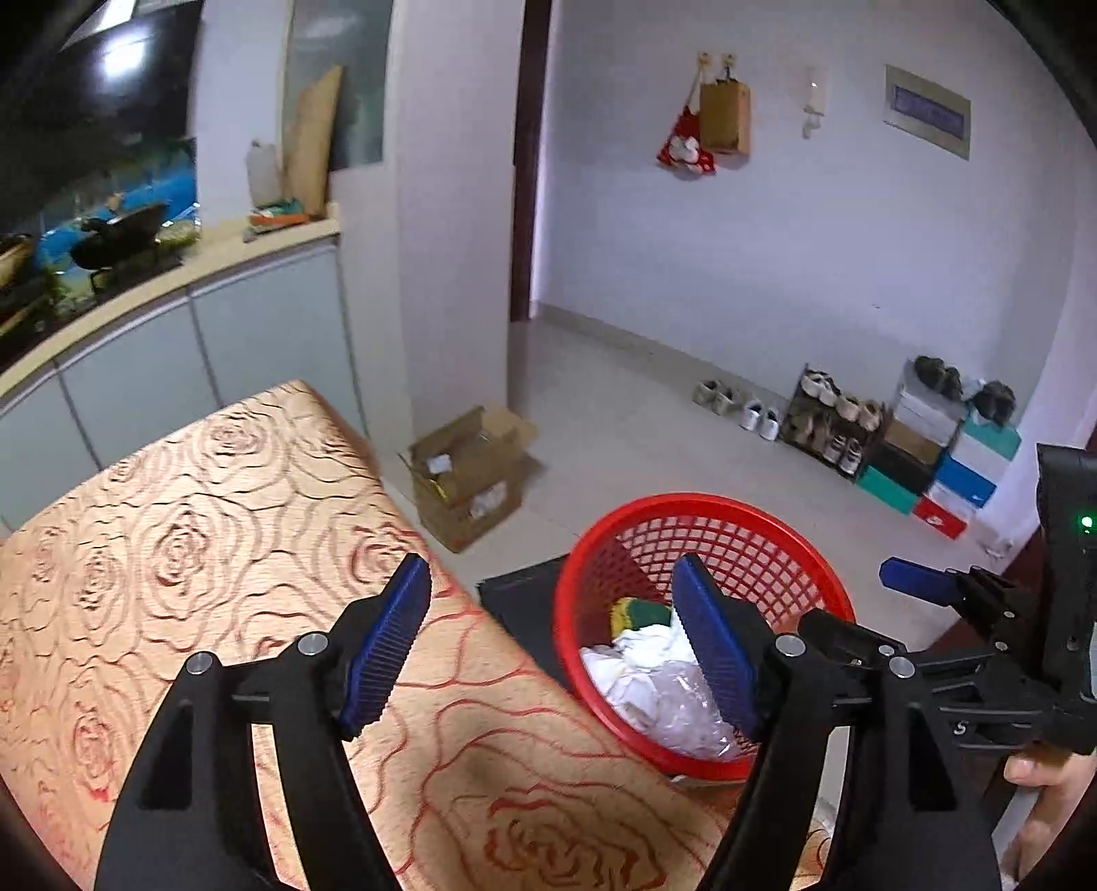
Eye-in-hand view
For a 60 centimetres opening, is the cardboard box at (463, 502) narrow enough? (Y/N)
Y
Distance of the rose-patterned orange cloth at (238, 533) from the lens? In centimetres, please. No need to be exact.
23 centimetres from the camera.
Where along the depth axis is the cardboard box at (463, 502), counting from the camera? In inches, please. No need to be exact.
39 inches from the camera.
